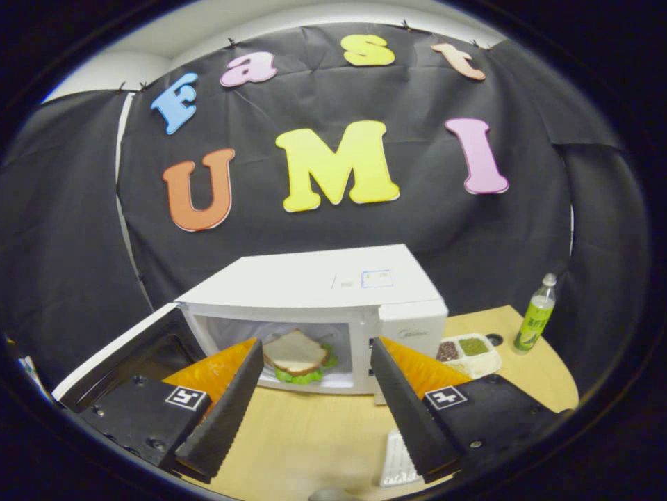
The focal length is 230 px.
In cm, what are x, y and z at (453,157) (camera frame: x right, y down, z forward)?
(38.6, -33.0, 56.8)

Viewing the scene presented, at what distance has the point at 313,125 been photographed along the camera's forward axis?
1.979ft

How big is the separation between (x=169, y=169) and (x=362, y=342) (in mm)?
939

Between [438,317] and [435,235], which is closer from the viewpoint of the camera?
[438,317]

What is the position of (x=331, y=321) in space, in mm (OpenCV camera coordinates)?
(-1, 106, 280)

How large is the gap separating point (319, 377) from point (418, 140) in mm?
762

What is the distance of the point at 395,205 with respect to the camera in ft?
2.087

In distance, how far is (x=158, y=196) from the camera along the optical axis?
0.677 m

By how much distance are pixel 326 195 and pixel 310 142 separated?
20.6cm

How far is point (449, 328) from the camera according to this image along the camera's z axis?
0.533 meters

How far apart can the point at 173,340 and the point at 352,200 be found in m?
0.602

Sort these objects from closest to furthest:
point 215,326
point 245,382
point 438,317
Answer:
point 245,382, point 438,317, point 215,326

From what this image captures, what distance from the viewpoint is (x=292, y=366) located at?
37.4cm

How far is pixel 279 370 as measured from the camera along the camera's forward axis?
37.0 cm

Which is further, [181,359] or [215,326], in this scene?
[215,326]

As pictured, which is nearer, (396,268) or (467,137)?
(396,268)

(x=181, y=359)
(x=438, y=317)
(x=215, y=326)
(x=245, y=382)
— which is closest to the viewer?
(x=245, y=382)

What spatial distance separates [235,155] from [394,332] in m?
0.726

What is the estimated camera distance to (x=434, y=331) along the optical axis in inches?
9.29

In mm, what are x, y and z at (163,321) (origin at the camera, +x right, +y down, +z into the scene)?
(-266, 128, 256)

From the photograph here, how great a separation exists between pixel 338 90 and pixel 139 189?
3.127 feet

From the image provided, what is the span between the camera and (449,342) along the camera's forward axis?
0.459 meters

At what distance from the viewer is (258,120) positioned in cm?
59.7
